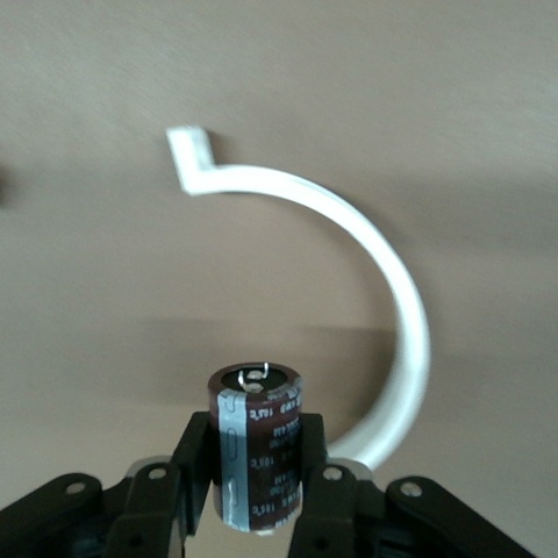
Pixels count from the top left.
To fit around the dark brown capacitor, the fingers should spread 0.025 m.
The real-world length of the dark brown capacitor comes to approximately 0.052 m.
